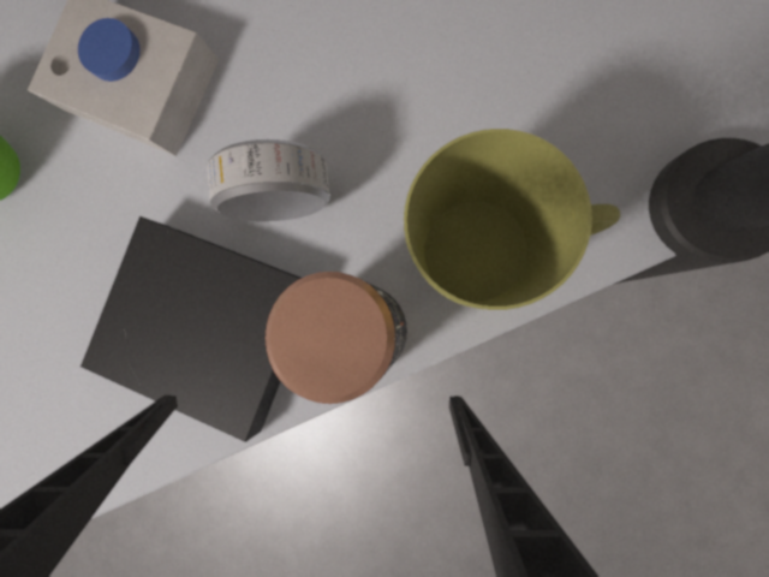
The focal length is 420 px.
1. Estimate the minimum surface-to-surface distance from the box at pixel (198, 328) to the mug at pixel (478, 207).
About 8.5 cm.
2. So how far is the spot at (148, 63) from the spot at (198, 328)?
About 21.8 cm.
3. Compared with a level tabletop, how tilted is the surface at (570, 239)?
About 88 deg.
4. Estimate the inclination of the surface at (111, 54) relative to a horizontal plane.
About 0 deg.
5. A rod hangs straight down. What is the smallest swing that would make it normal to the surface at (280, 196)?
About 89 deg.
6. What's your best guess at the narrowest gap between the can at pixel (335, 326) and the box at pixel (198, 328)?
About 1.0 cm.
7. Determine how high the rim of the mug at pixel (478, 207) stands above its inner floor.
About 11.3 cm.
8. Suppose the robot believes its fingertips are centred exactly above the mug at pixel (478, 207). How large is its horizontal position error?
About 11.6 cm.
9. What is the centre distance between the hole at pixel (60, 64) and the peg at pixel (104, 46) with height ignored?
About 4.8 cm.
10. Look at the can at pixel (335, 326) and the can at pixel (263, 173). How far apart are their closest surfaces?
About 6.1 cm.
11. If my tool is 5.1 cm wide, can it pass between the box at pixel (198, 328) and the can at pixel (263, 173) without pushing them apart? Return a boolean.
False
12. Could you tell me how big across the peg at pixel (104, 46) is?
About 4.7 cm.
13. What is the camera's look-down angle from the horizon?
About 82 deg.
